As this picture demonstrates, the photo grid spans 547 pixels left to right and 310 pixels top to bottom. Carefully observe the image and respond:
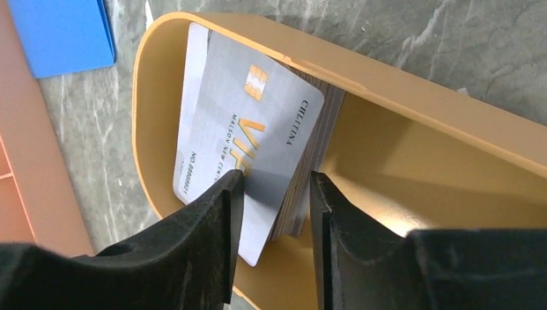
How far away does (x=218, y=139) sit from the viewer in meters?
0.154

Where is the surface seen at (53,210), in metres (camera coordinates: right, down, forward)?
(-0.203, 0.051, 0.364)

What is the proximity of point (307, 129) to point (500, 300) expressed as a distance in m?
0.100

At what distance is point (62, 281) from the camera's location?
3.9cm

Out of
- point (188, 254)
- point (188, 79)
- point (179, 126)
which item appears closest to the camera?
point (188, 254)

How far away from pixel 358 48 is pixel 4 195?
35.7 cm

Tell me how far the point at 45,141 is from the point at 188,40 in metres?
0.274

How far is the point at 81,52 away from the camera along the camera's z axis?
28.3cm

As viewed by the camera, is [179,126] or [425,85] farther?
[179,126]

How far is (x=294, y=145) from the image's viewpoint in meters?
0.132

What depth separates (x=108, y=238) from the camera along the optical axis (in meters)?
0.351

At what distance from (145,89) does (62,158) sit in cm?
25.2

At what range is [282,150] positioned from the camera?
0.446ft

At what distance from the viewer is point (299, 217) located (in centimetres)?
17.2

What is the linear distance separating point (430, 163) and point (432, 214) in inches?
0.76

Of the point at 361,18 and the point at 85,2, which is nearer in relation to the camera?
the point at 361,18

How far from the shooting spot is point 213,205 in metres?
0.106

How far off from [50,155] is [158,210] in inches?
9.43

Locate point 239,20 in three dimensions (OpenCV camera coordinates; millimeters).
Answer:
(-12, -49, 138)

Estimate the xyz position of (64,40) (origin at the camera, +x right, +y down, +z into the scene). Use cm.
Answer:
(-16.0, -8.8, 29.5)

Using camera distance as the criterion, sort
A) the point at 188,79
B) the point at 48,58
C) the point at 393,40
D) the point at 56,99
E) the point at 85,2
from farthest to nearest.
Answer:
the point at 56,99 → the point at 48,58 → the point at 85,2 → the point at 188,79 → the point at 393,40

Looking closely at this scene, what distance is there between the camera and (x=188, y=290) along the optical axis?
0.070 metres

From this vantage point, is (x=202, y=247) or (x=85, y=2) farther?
(x=85, y=2)
